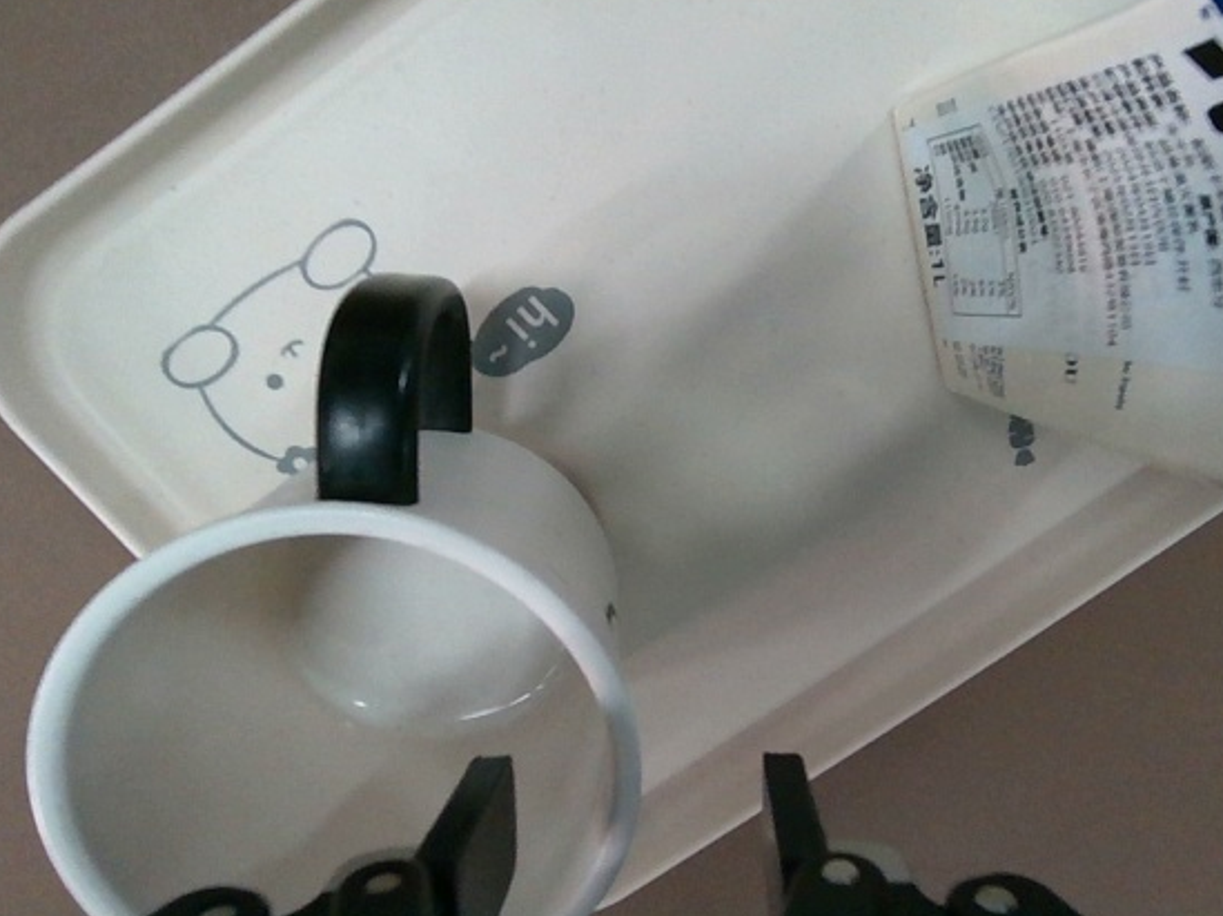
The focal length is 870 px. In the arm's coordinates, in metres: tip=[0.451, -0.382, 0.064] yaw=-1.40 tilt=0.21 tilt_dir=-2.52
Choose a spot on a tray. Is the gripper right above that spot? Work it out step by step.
Tray: at (709, 110)
Going straight down, the gripper lands at: (638, 802)
Offset right in the picture: about 0.025 m
Offset up in the picture: about 0.131 m
Picture right, in the arm's axes = (cos(yaw), sin(yaw)) = (cos(-1.40), sin(-1.40)) = (0.170, -0.985)
Picture up, in the arm's axes = (-sin(yaw), cos(yaw)) = (0.985, 0.170)
Move = offset right * picture right + offset up * picture up = 0.025 * (0.170, -0.985) + 0.131 * (0.985, 0.170) = (0.133, -0.002) m
New position = tip + move = (0.451, -0.382) + (0.133, -0.002) = (0.584, -0.384) m
Distance to move = sqrt(0.133^2 + (-0.002)^2) = 0.133 m
Lined up (within 0.02 m)? 0.133 >= 0.02, so no
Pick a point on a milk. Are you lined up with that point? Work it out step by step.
Milk: at (1177, 268)
Going straight down, the gripper lands at: (638, 802)
Offset right in the picture: about 0.085 m
Offset up in the picture: about 0.097 m
Picture right, in the arm's axes = (cos(yaw), sin(yaw)) = (cos(-1.40), sin(-1.40)) = (0.170, -0.985)
Picture up, in the arm's axes = (-sin(yaw), cos(yaw)) = (0.985, 0.170)
Move = offset right * picture right + offset up * picture up = 0.085 * (0.170, -0.985) + 0.097 * (0.985, 0.170) = (0.110, -0.067) m
New position = tip + move = (0.451, -0.382) + (0.110, -0.067) = (0.561, -0.449) m
Distance to move = sqrt(0.110^2 + (-0.067)^2) = 0.129 m
Lined up (within 0.02 m)? 0.129 >= 0.02, so no
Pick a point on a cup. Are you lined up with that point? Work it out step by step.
Cup: at (330, 756)
Going straight down, the gripper lands at: (638, 802)
Offset right in the picture: about -0.068 m
Offset up in the picture: about -0.008 m, after correcting for the viewing angle (in raw pixels, the point is above the landing spot)
Picture right, in the arm's axes = (cos(yaw), sin(yaw)) = (cos(-1.40), sin(-1.40)) = (0.170, -0.985)
Picture up, in the arm's axes = (-sin(yaw), cos(yaw)) = (0.985, 0.170)
Move = offset right * picture right + offset up * picture up = -0.068 * (0.170, -0.985) + (-0.008) * (0.985, 0.170) = (-0.019, 0.066) m
New position = tip + move = (0.451, -0.382) + (-0.019, 0.066) = (0.432, -0.316) m
Distance to move = sqrt((-0.019)^2 + 0.066^2) = 0.069 m
Lined up (within 0.02 m)? 0.069 >= 0.02, so no
